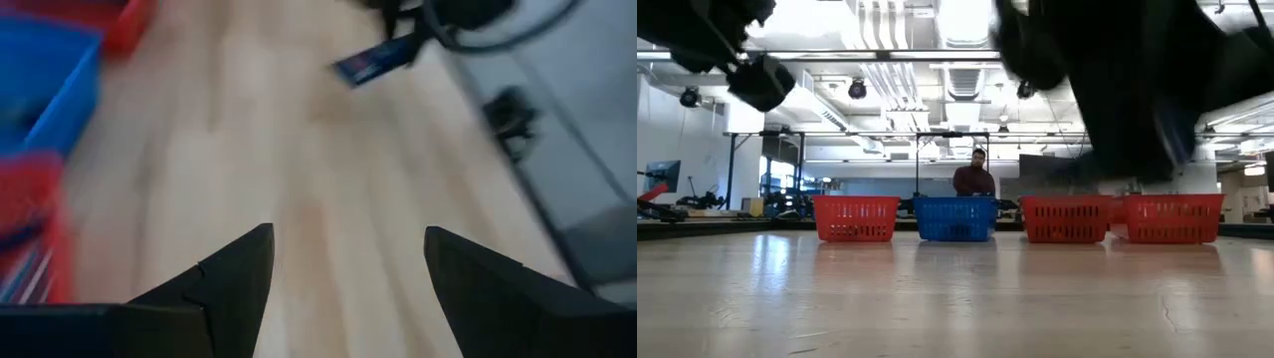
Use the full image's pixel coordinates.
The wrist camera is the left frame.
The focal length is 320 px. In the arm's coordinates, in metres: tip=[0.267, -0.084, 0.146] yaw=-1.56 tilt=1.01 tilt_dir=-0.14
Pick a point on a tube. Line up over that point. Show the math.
Tube: at (377, 62)
Spot straight below the gripper: (292, 323)
Offset right in the image ≈ 0.078 m
Offset up in the image ≈ 0.275 m
Image right, in the arm's axes = (cos(yaw), sin(yaw)) = (cos(-1.56), sin(-1.56)) = (0.011, -1.000)
Image up, in the arm's axes = (-sin(yaw), cos(yaw)) = (1.000, 0.011)
Move = offset right * image right + offset up * image up = 0.078 * (0.011, -1.000) + 0.275 * (1.000, 0.011) = (0.276, -0.075) m
Target = tip + move = (0.267, -0.084) + (0.276, -0.075) = (0.543, -0.159) m
Length of the move = sqrt(0.276^2 + (-0.075)^2) = 0.286 m
Lined up before the move (within 0.02 m)? 0.286 >= 0.02, so no
